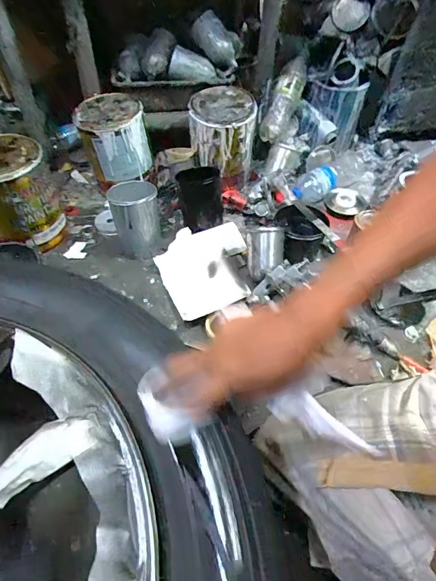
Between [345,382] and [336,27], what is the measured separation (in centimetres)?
92.7

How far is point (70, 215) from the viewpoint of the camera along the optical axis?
0.99 metres

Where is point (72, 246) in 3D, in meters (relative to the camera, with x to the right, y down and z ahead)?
(-0.335, -0.101, 0.902)

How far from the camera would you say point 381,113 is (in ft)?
3.81

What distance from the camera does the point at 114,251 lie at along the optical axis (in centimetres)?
90.8

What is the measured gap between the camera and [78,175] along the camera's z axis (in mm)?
1102

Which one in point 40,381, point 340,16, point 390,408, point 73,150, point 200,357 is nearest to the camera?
point 200,357

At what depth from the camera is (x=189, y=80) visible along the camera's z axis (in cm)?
100.2

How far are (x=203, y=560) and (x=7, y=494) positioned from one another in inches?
7.09

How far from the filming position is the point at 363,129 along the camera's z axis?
119.6 cm

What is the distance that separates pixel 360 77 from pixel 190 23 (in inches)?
18.48

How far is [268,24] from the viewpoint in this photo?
995 mm

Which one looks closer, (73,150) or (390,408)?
(390,408)

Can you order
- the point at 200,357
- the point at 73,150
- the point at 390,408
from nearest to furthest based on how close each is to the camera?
the point at 200,357
the point at 390,408
the point at 73,150

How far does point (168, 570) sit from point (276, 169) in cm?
88.4

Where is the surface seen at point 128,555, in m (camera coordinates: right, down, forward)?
(-0.073, 0.216, 0.320)

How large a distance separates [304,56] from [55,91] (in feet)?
2.29

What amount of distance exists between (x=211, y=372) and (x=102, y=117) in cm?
75.5

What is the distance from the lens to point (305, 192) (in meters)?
1.01

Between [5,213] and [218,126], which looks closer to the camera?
[5,213]

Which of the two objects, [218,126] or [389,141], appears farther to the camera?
[389,141]

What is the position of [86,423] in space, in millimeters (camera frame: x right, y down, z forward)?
(-125, 126, 373)

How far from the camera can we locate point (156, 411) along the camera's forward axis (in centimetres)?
37.9
